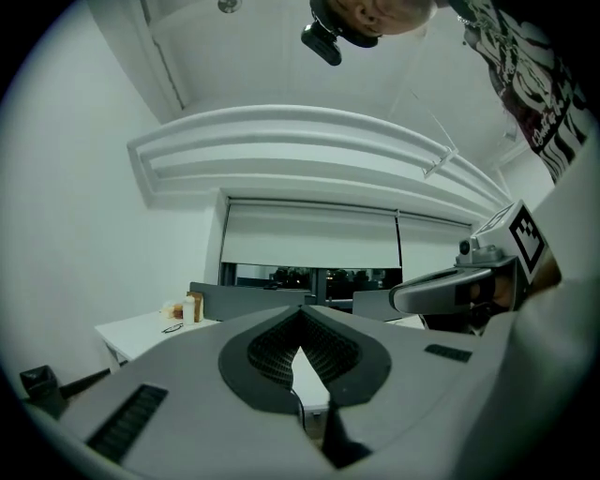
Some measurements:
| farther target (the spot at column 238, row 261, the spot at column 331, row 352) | The spot at column 238, row 261. |
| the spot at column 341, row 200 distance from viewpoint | 1265 mm. |
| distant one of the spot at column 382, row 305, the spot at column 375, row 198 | The spot at column 375, row 198. |
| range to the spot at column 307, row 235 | 1262 mm. |
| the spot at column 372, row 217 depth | 1339 mm. |
